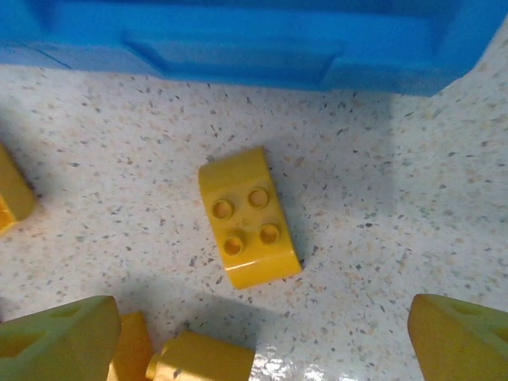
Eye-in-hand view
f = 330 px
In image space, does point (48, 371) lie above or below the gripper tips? Below.
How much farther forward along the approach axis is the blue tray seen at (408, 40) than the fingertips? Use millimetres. 38 millimetres.
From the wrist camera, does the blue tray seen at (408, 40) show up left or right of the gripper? Right.
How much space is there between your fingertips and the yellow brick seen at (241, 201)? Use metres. 0.057 metres.
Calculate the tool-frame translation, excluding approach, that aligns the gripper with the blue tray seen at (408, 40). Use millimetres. Right: 43 millimetres / up: 70 millimetres.
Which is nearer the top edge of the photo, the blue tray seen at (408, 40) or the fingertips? The blue tray seen at (408, 40).
